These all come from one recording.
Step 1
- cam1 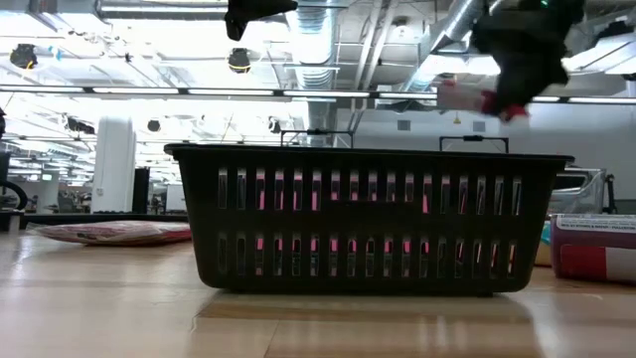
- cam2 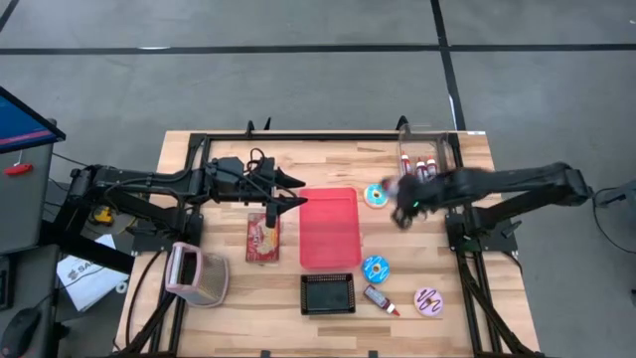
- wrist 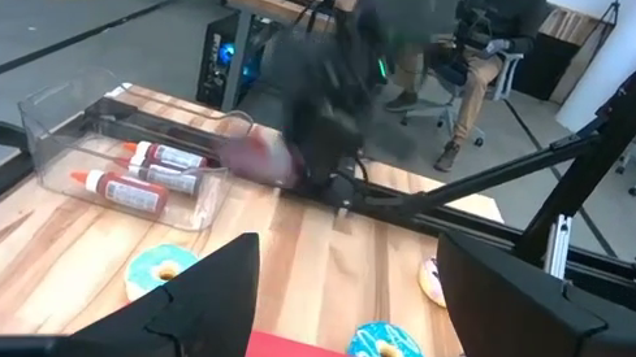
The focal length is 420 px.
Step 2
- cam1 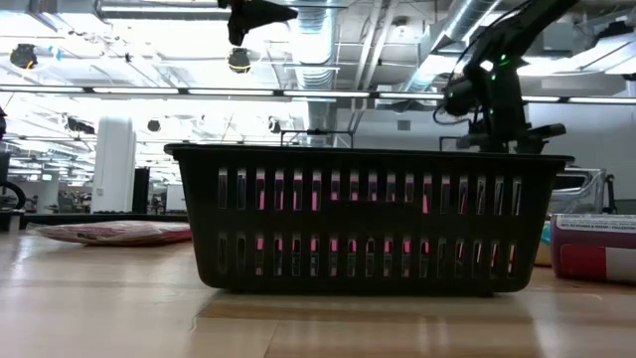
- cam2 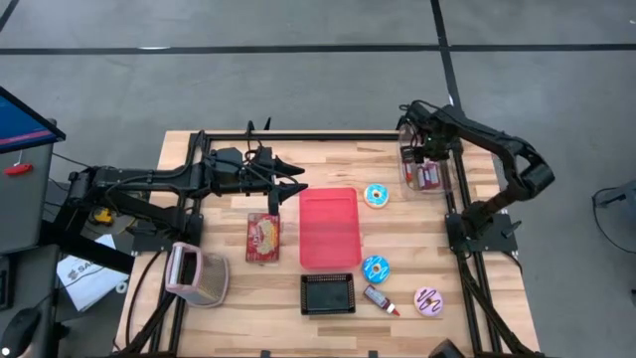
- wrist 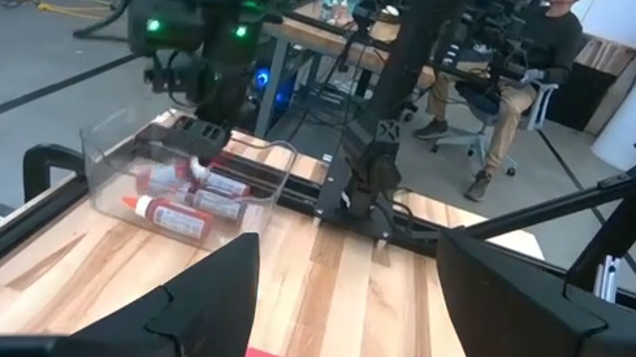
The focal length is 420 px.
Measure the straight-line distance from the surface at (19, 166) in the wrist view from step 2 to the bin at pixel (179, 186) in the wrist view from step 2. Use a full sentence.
The bin at pixel (179, 186) in the wrist view from step 2 lies at a distance from the surface at (19, 166) in the wrist view from step 2 of about 1.712 meters.

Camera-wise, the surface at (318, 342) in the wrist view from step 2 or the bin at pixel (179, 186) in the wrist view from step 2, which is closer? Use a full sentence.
The nearer to the camera, of the surface at (318, 342) in the wrist view from step 2 and the bin at pixel (179, 186) in the wrist view from step 2, is the surface at (318, 342) in the wrist view from step 2.

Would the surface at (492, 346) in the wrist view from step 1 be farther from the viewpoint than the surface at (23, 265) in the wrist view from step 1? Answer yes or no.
No

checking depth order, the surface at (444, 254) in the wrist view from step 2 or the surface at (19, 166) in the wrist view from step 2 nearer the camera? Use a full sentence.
Looking at the surface at (444, 254) in the wrist view from step 2 and the surface at (19, 166) in the wrist view from step 2, what sits nearer the lens is the surface at (444, 254) in the wrist view from step 2.

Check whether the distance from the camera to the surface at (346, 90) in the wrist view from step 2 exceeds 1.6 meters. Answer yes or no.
Yes

